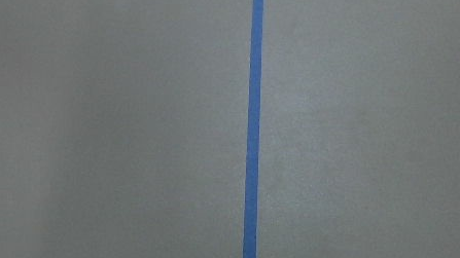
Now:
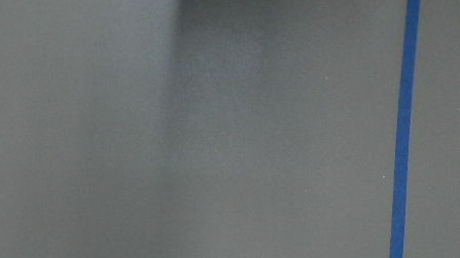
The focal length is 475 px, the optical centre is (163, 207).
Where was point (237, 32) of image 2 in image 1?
out of view
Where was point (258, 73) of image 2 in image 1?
out of view
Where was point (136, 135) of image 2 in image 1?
out of view
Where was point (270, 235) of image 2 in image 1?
out of view
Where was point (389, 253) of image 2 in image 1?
out of view
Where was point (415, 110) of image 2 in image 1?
out of view
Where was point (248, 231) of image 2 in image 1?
out of view
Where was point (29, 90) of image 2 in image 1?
[371, 151]
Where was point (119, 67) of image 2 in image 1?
out of view
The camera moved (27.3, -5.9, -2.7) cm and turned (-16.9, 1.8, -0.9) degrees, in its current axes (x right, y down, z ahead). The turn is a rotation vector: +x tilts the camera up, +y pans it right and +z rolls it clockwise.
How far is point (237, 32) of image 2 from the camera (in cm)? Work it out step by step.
Match in image 1: out of view, so can't triangulate
Depth ~ 38.8 cm
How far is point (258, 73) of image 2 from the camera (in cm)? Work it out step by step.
Match in image 1: out of view, so can't triangulate
Depth ~ 38.5 cm
